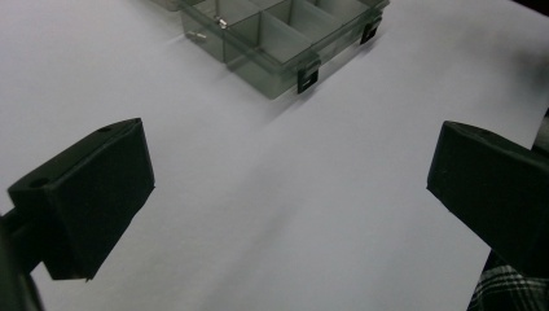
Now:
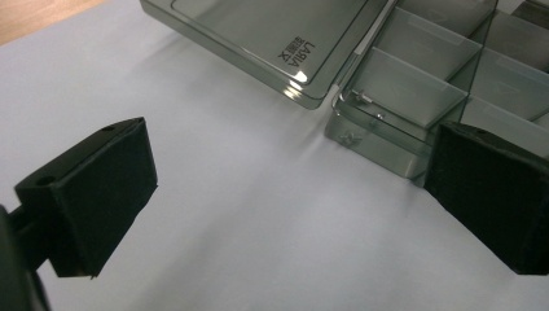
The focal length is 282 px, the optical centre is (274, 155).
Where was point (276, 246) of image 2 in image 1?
[165, 101]
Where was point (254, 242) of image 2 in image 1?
[151, 99]
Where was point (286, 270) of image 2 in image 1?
[169, 112]
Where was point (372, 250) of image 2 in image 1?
[229, 108]
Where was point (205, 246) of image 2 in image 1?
[118, 98]
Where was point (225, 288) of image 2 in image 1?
[127, 118]
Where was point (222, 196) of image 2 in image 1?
[135, 75]
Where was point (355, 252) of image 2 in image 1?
[217, 108]
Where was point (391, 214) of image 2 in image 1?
[248, 92]
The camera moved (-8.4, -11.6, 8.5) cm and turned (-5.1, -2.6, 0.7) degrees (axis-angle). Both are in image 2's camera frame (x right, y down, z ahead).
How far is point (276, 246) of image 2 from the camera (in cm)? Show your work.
In image 1: (165, 101)
Lens distortion: small
With the camera's turn undone = (165, 101) rotated by (5.1, 2.6, -0.7) degrees = (177, 77)
Disparity in y = 77 - 246 = -169 px
Pixels from centre = 77 - 155 = -78 px
Depth = (focal length × move down - pixels from centre × move ahead) / disparity = (282 × (-11.6) - (-78) × 8.5) / (-169) = (-3271.2 - (-663)) / (-169) = -2608.2 / (-169) = 15.4 cm
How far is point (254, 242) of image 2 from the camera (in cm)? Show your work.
In image 1: (151, 99)
Lens distortion: small
With the camera's turn undone = (151, 99) rotated by (5.1, 2.6, -0.7) degrees = (163, 75)
Disparity in y = 75 - 242 = -167 px
Pixels from centre = 75 - 155 = -80 px
Depth = (focal length × move down - pixels from centre × move ahead) / disparity = (282 × (-11.6) - (-80) × 8.5) / (-167) = (-3271.2 - (-680)) / (-167) = -2591.2 / (-167) = 15.5 cm
